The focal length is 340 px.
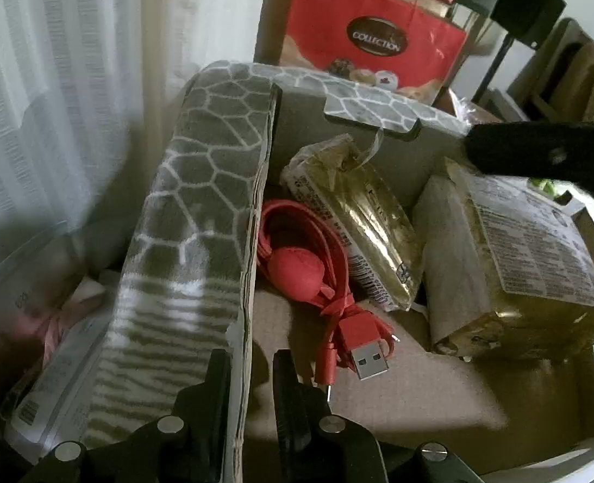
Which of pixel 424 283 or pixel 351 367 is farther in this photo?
pixel 424 283

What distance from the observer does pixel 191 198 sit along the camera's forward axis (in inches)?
7.08

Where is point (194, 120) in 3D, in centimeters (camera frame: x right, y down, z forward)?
(-7.0, -8.7, 22.0)

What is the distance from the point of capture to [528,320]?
0.387 feet

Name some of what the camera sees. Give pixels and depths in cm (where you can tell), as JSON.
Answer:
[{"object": "red gift bag", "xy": [371, 44], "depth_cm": 53.4}, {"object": "larger gold packet", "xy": [519, 262], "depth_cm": 13.0}, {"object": "storage box", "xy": [488, 414], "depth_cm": 13.8}, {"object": "red cable", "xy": [323, 283]}]

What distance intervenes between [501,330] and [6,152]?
0.369 metres

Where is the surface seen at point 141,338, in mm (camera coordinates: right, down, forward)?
(-67, 41, 130)

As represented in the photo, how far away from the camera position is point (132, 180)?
1.274 ft

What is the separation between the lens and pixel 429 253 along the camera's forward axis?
0.555 feet

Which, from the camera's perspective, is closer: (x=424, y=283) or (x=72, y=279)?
(x=424, y=283)

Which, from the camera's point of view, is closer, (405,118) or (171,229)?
(171,229)

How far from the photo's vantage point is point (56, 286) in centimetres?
36.7

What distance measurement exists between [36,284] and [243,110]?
33.4 centimetres

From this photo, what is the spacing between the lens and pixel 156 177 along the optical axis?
18.6 cm

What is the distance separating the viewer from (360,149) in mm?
173

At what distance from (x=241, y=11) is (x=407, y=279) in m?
0.399

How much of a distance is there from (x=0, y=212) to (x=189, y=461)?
332 mm

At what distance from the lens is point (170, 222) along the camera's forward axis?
168 mm
